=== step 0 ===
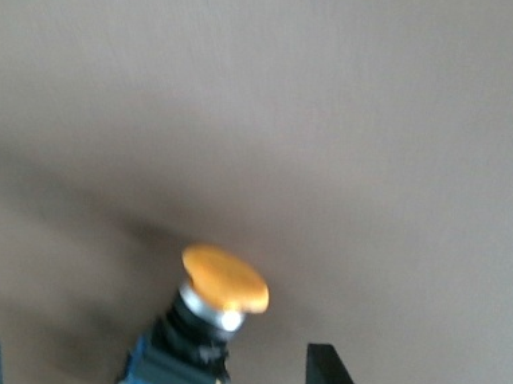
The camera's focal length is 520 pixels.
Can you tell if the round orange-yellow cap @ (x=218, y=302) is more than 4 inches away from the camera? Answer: yes
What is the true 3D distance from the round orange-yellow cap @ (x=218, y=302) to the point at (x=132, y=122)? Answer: 3.2 inches
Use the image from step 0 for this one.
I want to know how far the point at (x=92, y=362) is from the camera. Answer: 9.2 inches
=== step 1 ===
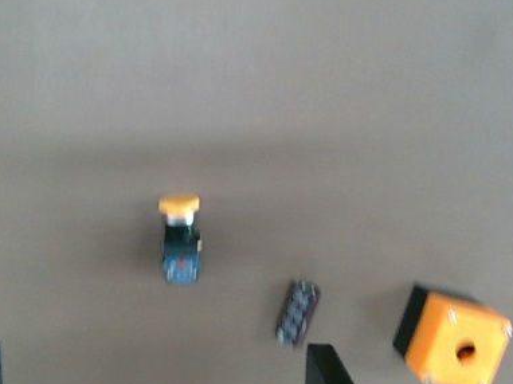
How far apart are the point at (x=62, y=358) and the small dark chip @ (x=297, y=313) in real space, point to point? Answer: 9.7 inches
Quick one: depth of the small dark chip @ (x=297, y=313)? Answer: 21.0 inches
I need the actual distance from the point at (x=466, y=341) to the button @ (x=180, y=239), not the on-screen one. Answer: 11.6 inches
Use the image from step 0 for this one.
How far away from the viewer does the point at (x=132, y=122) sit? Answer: 8.4 inches
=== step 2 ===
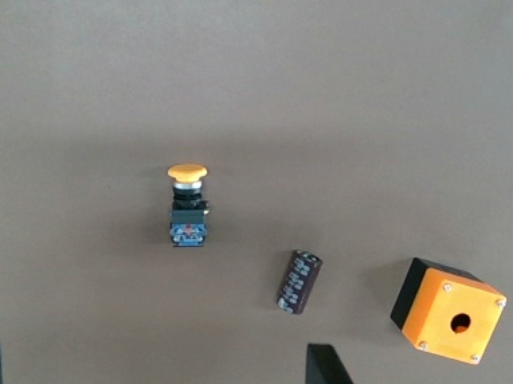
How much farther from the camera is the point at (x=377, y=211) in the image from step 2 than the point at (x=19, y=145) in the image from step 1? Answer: 4.2 inches
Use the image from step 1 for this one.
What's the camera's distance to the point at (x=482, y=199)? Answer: 22.5 inches
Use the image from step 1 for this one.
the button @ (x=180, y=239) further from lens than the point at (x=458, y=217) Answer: no
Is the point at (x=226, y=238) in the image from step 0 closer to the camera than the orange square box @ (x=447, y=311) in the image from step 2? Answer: yes
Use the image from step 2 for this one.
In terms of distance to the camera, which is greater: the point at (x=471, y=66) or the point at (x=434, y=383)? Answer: the point at (x=434, y=383)
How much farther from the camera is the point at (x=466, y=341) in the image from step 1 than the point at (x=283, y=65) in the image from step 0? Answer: 12.5 inches
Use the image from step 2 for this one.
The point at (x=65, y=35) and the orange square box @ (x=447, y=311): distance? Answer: 18.3 inches
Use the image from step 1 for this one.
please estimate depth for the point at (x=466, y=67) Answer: 21.1 inches
